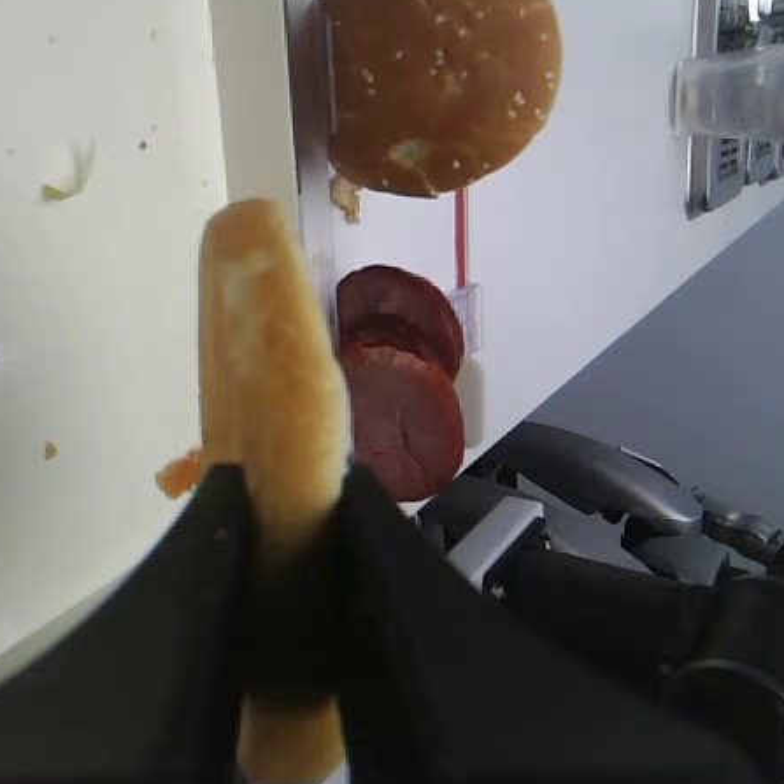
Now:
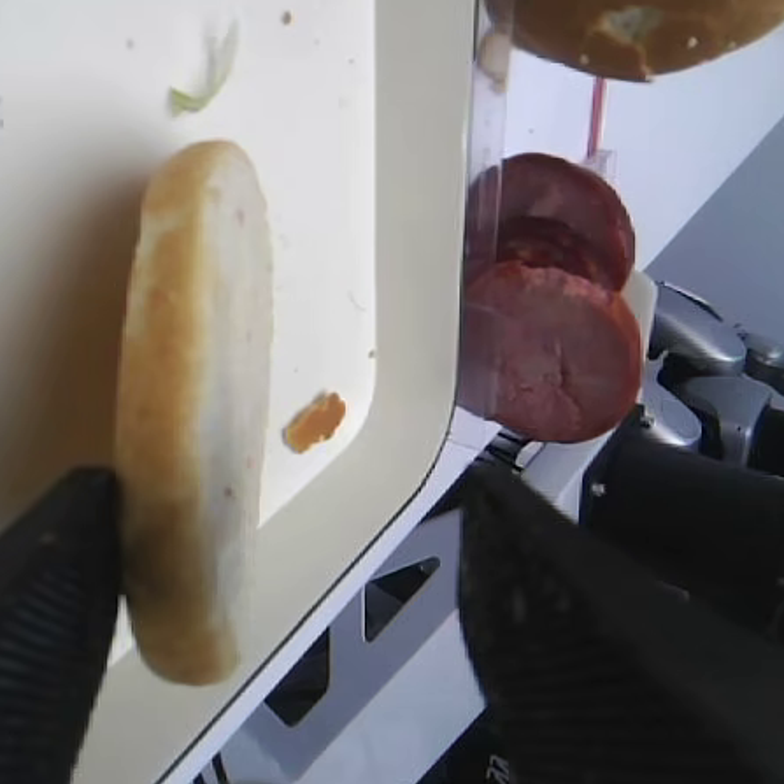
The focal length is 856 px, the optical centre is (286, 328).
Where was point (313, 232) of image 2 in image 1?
hidden
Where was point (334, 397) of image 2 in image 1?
hidden
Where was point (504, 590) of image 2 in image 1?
on the gripper
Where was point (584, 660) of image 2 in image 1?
on the gripper
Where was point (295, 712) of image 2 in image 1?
out of view
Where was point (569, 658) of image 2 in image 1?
on the gripper
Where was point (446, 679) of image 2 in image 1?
out of view
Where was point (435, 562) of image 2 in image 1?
out of view
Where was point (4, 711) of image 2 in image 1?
on the gripper
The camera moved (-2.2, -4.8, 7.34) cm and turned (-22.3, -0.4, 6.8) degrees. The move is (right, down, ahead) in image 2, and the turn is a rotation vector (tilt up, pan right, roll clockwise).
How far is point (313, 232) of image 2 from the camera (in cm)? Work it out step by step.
Same point in image 1: hidden, so can't triangulate
Estimated depth ≈ 22.3 cm
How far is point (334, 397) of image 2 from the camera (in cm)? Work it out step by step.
Same point in image 1: hidden, so can't triangulate
Estimated depth ≈ 24.9 cm
